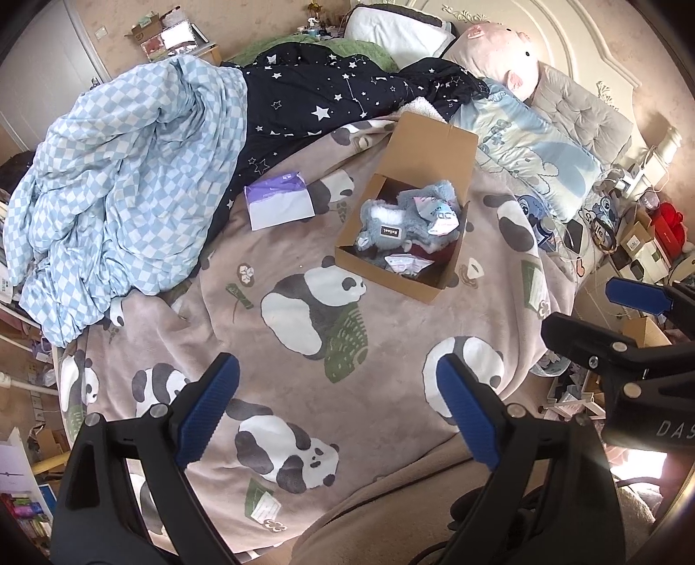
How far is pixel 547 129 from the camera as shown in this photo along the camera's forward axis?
0.537 m

